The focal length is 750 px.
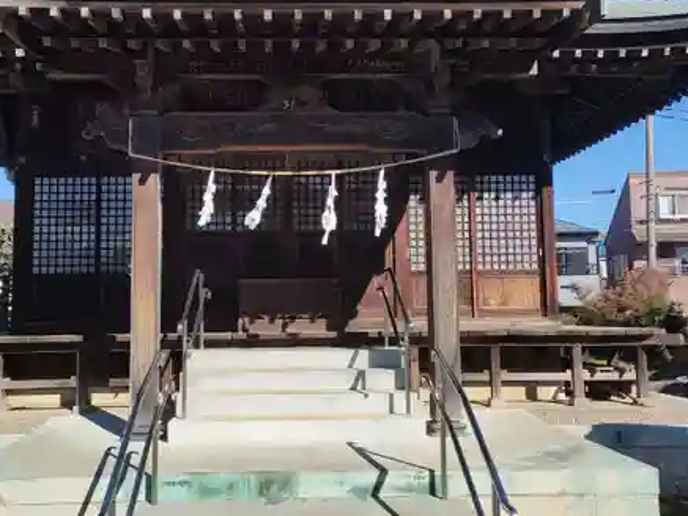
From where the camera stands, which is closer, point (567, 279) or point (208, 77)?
point (208, 77)

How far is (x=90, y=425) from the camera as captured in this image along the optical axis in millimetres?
8253

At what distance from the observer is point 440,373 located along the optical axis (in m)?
6.98

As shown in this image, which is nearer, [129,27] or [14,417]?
[129,27]

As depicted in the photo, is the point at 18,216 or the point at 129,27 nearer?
the point at 129,27

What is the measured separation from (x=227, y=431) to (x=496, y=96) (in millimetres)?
6245

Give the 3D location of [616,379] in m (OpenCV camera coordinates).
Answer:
(3.70, 1.66, 10.58)

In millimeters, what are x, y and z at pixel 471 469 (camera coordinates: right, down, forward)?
(1015, 1694, 6162)

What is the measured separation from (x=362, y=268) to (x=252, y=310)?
167 cm

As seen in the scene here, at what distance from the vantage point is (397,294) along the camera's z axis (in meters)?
9.26

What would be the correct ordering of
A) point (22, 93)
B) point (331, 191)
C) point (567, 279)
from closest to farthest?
1. point (331, 191)
2. point (22, 93)
3. point (567, 279)

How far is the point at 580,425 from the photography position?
28.6ft

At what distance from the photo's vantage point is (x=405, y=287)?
419 inches

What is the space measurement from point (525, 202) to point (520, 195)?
12 centimetres

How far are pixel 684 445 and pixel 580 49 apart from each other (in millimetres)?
4435

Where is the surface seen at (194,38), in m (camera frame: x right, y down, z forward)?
(-1.40, -2.05, 6.92)

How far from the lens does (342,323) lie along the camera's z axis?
10636mm

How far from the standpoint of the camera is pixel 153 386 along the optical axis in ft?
23.3

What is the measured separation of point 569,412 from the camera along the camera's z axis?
381 inches

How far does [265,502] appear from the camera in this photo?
5740 mm

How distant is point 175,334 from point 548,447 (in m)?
4.85

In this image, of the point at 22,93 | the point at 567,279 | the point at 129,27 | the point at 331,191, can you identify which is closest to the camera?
the point at 129,27

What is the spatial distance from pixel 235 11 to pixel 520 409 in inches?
237
